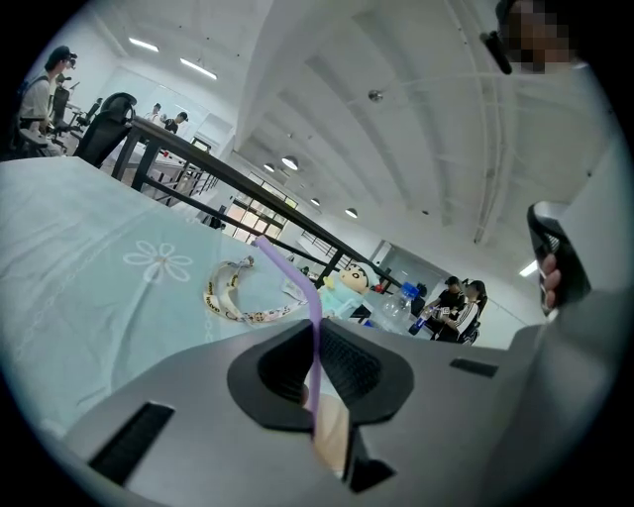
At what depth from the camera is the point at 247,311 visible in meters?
0.328

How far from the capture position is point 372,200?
646.5 centimetres

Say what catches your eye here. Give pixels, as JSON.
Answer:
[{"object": "straw", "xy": [316, 309]}, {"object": "cup", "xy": [332, 441]}]

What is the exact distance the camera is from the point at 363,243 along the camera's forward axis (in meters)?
6.576

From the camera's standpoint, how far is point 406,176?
3.606m

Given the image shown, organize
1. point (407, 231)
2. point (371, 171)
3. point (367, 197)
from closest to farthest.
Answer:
point (371, 171)
point (407, 231)
point (367, 197)

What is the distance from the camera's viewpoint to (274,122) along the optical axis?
4.131 meters

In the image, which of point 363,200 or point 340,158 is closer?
point 340,158

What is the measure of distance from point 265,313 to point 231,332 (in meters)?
0.100

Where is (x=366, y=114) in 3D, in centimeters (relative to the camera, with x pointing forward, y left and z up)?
(245.5, -108.8, 291.2)

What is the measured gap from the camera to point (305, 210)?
799.9 cm

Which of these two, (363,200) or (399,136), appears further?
(363,200)

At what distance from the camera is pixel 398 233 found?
5350 mm

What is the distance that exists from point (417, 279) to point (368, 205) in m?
3.909

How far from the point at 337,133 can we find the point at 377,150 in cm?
124.7

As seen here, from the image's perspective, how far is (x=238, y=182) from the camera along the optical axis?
0.669 m

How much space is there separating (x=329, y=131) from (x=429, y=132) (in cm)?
273.7

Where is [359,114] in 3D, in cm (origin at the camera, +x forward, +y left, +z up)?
(256.1, -97.0, 300.7)
